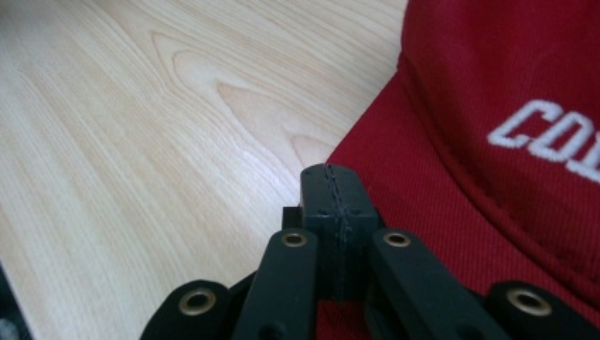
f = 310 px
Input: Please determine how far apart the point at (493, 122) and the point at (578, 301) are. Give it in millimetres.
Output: 60 mm
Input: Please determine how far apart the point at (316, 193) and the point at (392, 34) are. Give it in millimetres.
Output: 130 mm
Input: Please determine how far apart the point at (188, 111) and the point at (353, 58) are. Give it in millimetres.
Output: 93 mm
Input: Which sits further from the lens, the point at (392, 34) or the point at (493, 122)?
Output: the point at (392, 34)
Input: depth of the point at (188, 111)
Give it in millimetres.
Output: 161 mm
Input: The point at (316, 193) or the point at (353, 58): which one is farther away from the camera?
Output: the point at (353, 58)
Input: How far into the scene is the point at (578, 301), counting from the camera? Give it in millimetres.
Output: 82 mm
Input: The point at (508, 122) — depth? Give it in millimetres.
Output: 114 mm
